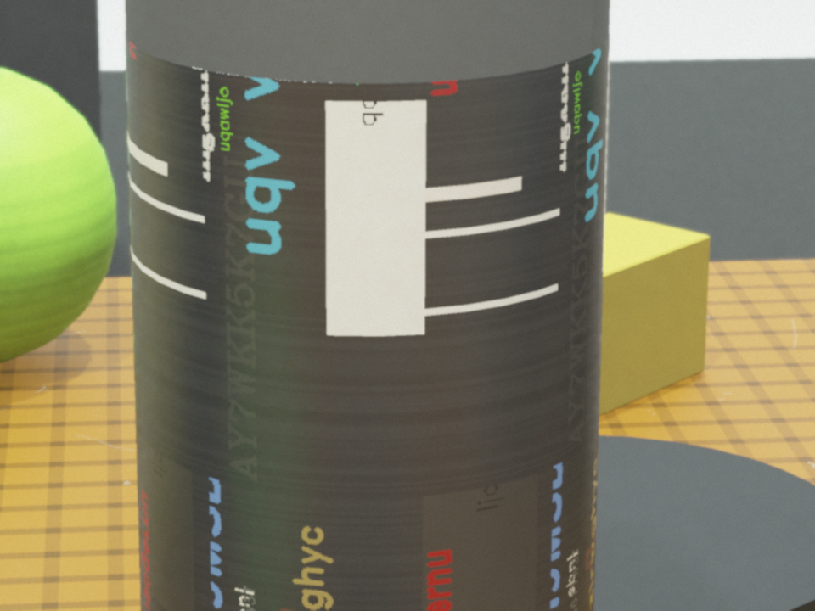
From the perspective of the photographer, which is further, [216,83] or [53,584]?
[53,584]

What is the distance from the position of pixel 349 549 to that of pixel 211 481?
2.2 centimetres

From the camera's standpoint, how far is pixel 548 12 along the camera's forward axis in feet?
1.175

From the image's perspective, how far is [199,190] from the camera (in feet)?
1.193

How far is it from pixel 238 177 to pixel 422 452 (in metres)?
0.045

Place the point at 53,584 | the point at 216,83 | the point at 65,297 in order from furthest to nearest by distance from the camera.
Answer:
the point at 65,297, the point at 53,584, the point at 216,83

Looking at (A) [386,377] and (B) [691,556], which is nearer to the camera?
(A) [386,377]

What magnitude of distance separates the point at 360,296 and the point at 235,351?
0.020 metres

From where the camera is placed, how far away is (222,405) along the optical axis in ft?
1.216

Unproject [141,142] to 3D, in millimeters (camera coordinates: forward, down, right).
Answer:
(373, -22, -37)

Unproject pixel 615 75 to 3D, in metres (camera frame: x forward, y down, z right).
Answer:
(4.916, -0.417, 0.377)

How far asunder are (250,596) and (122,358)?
0.240 meters

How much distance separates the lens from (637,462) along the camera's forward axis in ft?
1.769

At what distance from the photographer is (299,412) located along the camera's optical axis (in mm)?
366

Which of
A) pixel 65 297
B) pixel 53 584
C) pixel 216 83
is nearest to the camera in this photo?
pixel 216 83

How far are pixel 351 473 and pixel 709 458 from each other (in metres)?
0.187

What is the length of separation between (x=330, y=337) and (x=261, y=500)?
0.027 meters

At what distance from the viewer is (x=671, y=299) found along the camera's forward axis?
0.588 meters

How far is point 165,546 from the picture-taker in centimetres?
38.7

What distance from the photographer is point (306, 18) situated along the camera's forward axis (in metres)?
0.349

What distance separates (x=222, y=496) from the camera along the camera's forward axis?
1.230 ft

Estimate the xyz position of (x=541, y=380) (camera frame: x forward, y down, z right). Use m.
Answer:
(0.374, 0.010, 0.018)

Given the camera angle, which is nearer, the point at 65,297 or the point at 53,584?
the point at 53,584
